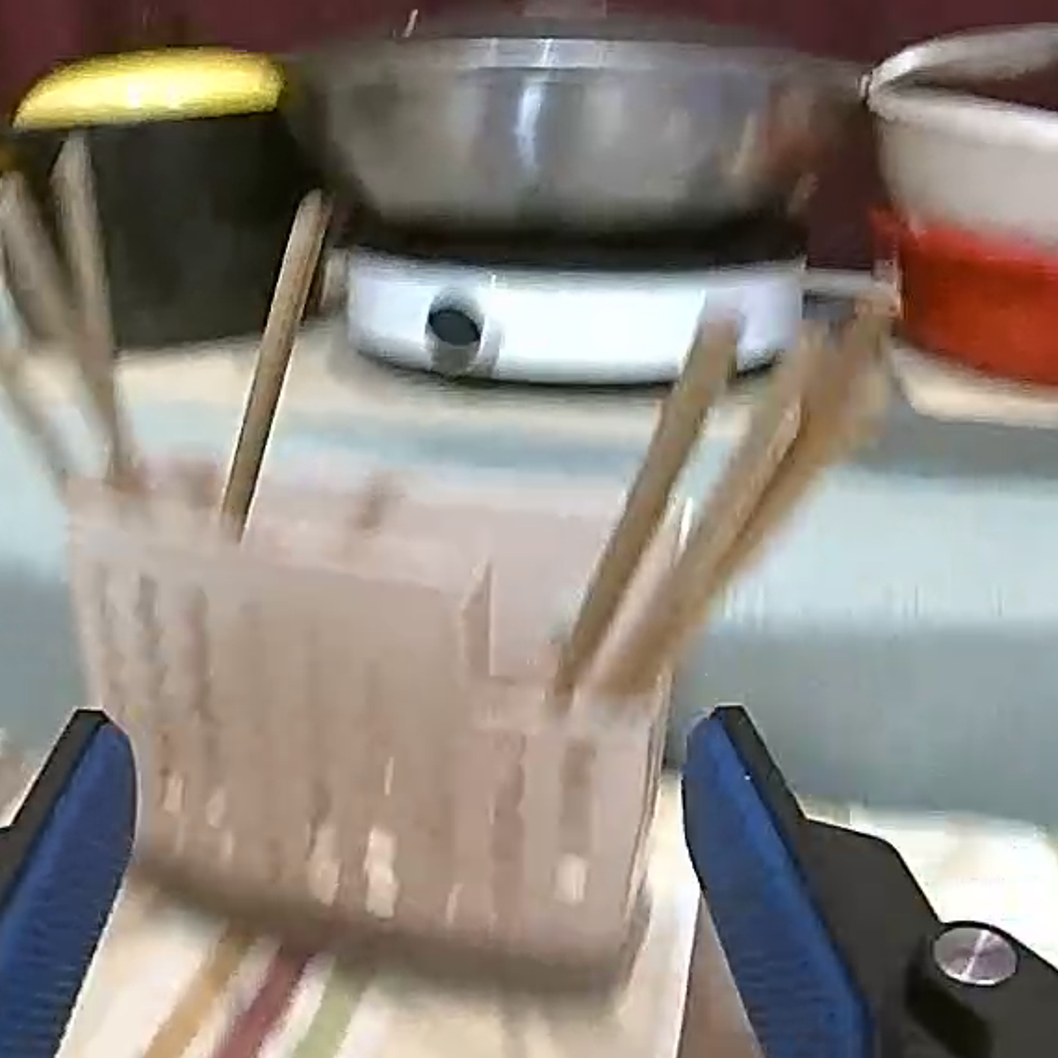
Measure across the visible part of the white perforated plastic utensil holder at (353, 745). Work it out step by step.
True size ≈ 14.9 cm
Edges: (346, 935), (378, 476)
Size in the image = √((378 − 346)² + (935 − 476)²) = 460 px
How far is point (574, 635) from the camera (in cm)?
27.5
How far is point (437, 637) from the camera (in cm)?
30.0
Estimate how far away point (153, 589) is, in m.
0.335
